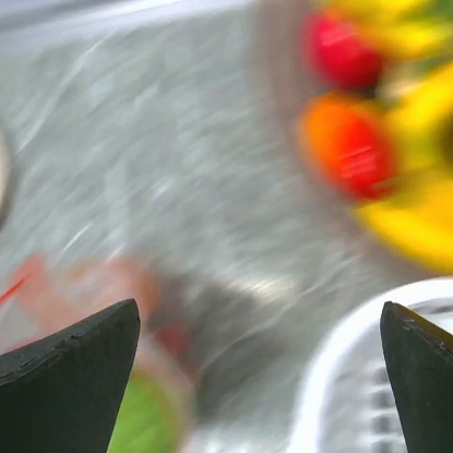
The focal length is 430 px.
<question>Report fingertip-to-green bumpy fruit at pixel 144,442 range.
[A] 0.074 meters [B] 0.161 meters [C] 0.109 meters</question>
<answer>[B]</answer>
